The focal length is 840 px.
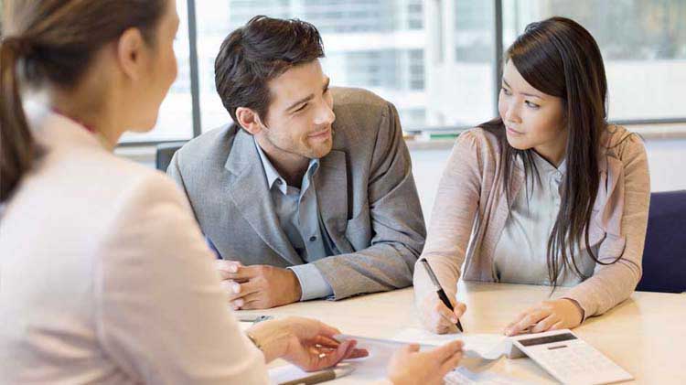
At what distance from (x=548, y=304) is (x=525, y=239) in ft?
1.31

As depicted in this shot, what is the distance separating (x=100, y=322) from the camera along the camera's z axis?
797 mm

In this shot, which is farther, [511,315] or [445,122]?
[445,122]

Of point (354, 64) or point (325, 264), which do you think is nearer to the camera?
point (325, 264)

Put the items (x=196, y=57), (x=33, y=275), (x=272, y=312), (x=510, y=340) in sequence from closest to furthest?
(x=33, y=275), (x=510, y=340), (x=272, y=312), (x=196, y=57)

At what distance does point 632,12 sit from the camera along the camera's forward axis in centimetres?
436

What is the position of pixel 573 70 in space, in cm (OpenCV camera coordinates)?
(50, -26, 181)

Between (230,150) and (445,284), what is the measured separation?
2.27 ft

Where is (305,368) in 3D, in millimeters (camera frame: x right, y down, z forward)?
(-64, 294, 1397)

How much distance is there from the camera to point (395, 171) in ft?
6.83

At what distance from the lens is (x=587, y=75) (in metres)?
1.82

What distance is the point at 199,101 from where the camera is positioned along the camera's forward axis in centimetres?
434

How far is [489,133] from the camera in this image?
2.02 metres

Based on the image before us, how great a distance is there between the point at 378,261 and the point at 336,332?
482 mm

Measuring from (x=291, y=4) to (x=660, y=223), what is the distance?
8.73 feet

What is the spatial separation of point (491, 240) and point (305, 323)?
0.71 m

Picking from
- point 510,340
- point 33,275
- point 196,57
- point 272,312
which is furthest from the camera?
point 196,57

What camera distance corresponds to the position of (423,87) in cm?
445

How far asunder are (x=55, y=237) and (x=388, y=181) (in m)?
1.33

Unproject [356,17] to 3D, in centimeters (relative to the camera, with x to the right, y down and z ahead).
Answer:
(7, -91, 436)

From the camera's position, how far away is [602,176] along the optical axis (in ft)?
6.14

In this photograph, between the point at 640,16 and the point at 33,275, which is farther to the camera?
the point at 640,16

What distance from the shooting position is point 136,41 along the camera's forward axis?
90 cm
